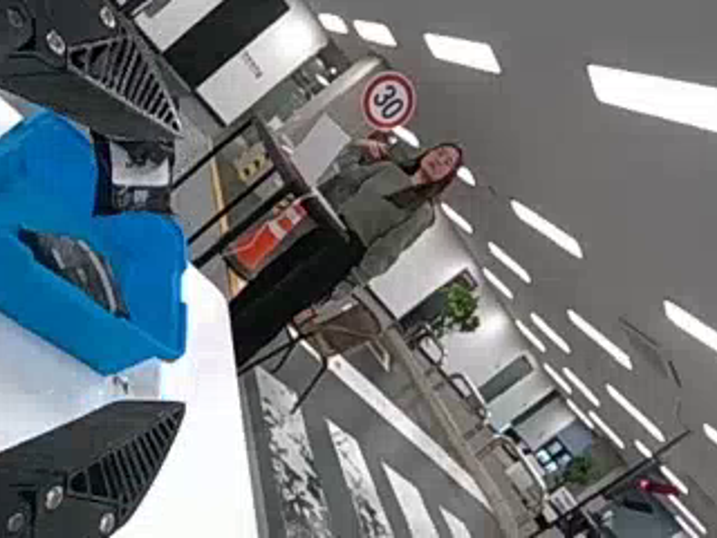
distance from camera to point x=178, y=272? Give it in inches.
About 24.6 in.
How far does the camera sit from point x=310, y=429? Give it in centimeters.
About 294.4 cm.
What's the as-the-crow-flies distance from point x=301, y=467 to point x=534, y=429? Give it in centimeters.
About 579.5 cm.
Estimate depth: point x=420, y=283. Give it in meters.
About 7.541 m.
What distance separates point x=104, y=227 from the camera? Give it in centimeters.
About 68.0 cm.
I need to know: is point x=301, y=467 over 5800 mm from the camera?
No.
